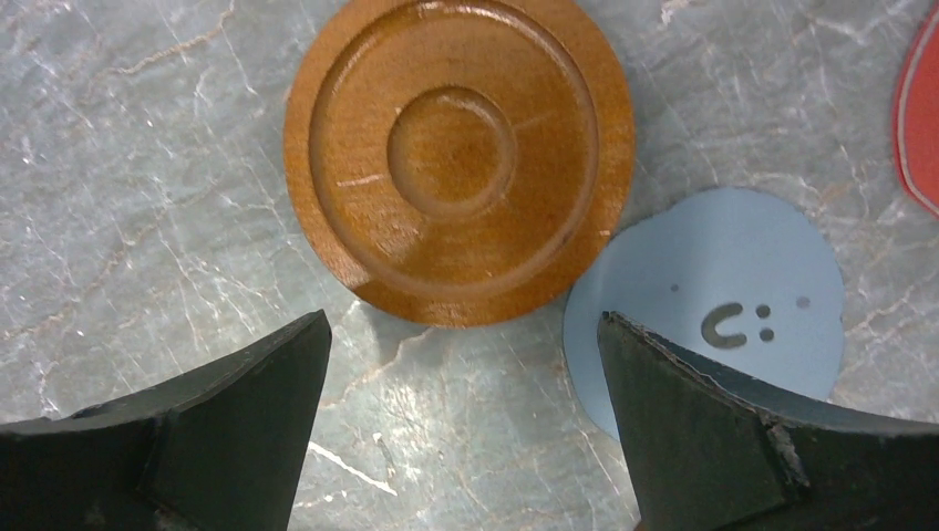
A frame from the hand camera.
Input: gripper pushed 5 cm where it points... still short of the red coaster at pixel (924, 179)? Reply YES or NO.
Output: NO
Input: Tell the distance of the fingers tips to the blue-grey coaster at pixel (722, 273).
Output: The blue-grey coaster at pixel (722, 273) is 8.1 cm away.
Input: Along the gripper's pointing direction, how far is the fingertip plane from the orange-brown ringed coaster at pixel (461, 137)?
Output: 4.4 cm.
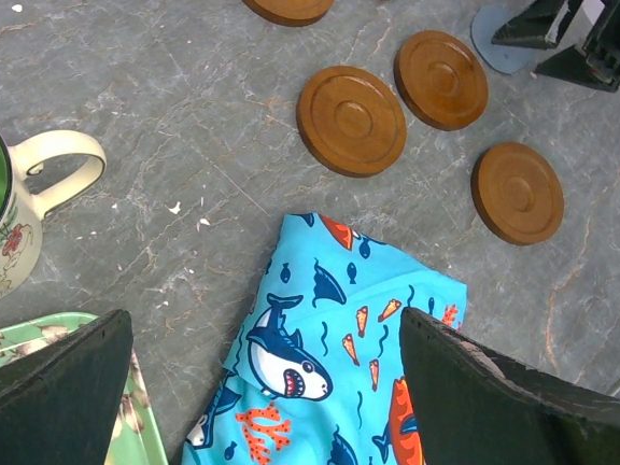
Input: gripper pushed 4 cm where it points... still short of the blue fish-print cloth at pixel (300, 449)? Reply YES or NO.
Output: NO
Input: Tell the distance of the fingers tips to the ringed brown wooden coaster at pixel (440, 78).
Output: The ringed brown wooden coaster at pixel (440, 78) is 43.0 cm away.
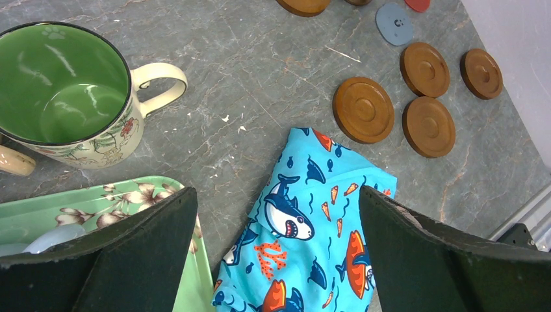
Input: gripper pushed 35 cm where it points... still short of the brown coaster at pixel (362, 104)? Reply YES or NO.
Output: NO
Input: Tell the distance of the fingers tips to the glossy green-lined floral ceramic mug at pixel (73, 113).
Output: The glossy green-lined floral ceramic mug is 27.5 cm away.
